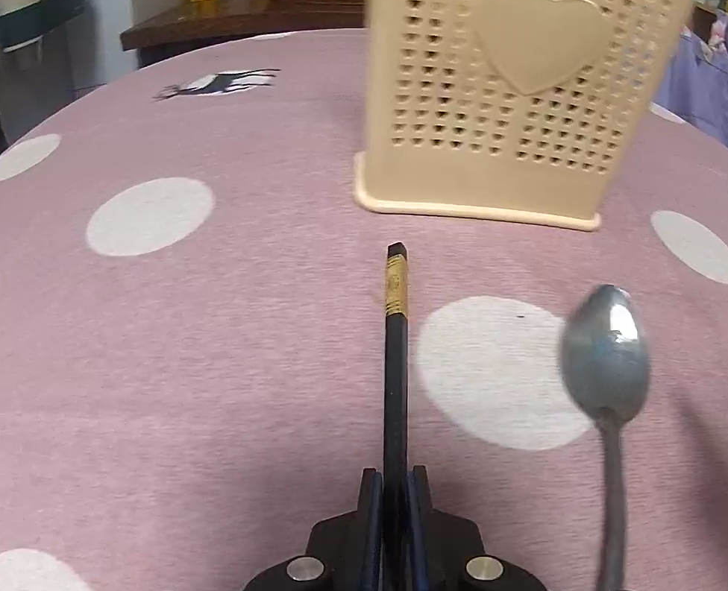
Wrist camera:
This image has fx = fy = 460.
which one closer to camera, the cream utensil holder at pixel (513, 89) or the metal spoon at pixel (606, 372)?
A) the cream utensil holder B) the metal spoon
B
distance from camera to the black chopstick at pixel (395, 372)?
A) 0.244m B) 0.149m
B
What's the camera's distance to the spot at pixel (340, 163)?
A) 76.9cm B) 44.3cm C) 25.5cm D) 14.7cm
C
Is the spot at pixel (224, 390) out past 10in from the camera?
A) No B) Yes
A
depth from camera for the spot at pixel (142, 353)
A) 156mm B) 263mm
A
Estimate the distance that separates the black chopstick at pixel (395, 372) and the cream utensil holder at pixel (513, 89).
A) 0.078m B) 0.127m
B
